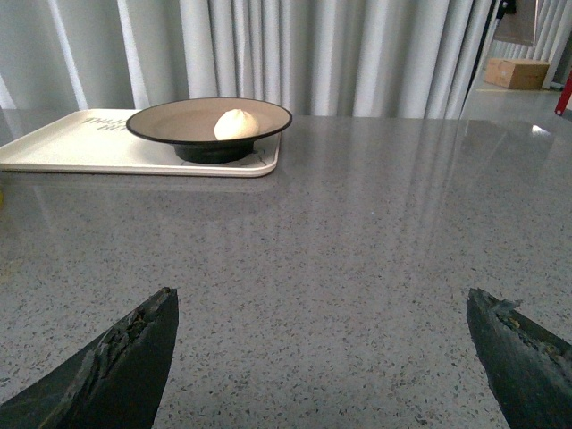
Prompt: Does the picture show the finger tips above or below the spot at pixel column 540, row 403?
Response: above

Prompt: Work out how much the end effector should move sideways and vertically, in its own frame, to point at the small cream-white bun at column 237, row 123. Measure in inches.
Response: 2.8 inches to the left, 2.0 inches down

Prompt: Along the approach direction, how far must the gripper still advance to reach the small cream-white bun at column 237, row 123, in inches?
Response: 14.5 inches

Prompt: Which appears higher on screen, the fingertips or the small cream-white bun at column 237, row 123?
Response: the small cream-white bun at column 237, row 123

